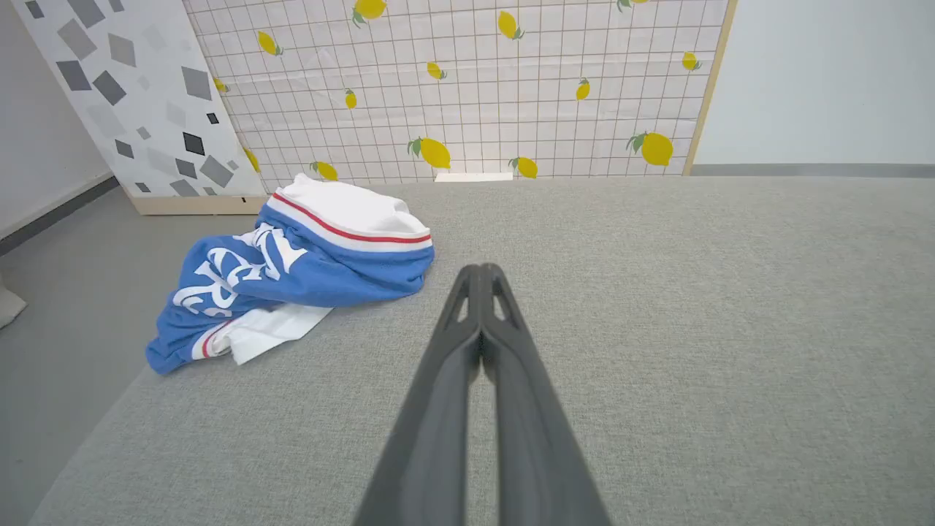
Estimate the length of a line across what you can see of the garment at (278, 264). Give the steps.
Real span: about 21.2 cm
Opposite edges: (163, 310), (408, 213)
Span in the image = sqrt((408 - 163)^2 + (310 - 213)^2) = 264 px
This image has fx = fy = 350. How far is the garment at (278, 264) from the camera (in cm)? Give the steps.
Depth = focal length * real span / span in the image = 350 * 21.2 / 264 = 28.1 cm
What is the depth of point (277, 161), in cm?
105.4
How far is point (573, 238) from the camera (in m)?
0.349
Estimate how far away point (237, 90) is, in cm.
93.3
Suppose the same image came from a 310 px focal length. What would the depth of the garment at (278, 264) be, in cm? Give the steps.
Depth = focal length * real span / span in the image = 310 * 21.2 / 264 = 24.9 cm
